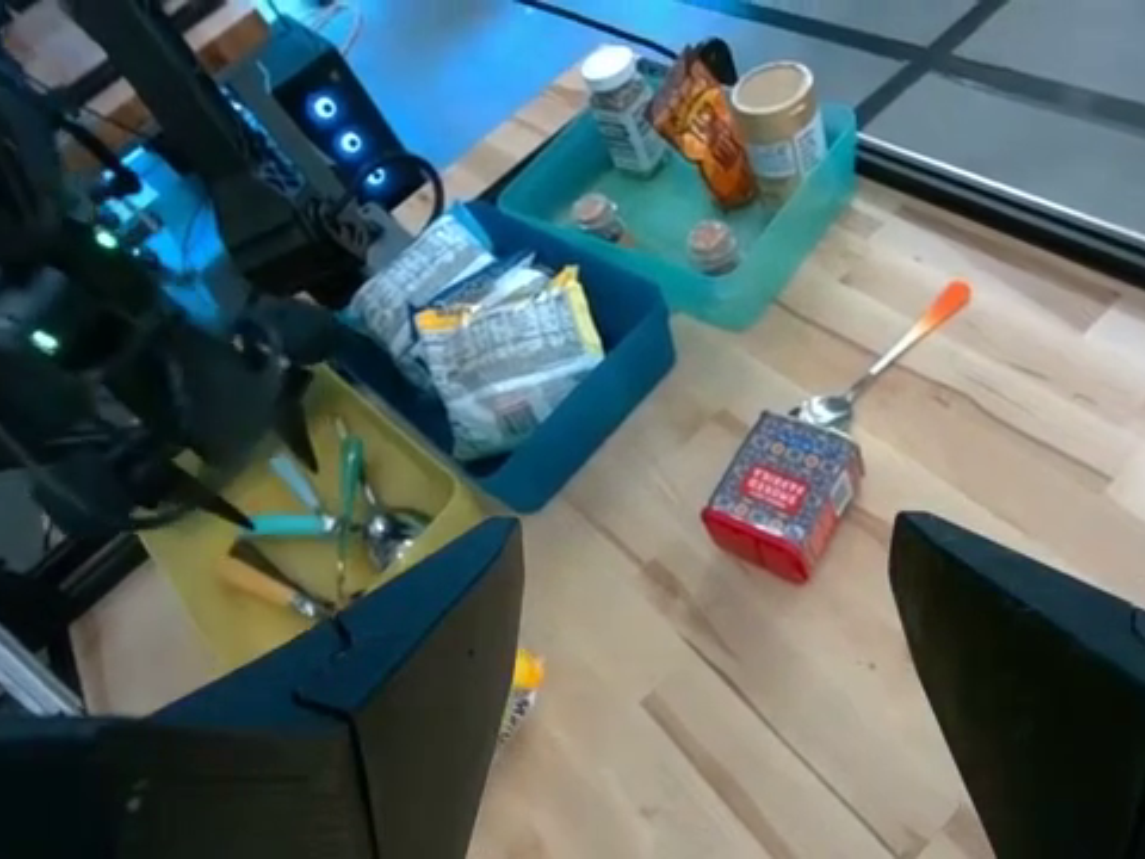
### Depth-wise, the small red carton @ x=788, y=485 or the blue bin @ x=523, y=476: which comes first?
small red carton

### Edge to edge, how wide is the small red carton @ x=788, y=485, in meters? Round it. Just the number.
0.07

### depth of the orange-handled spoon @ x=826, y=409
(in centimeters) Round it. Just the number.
51

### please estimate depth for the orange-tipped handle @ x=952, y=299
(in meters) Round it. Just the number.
0.53

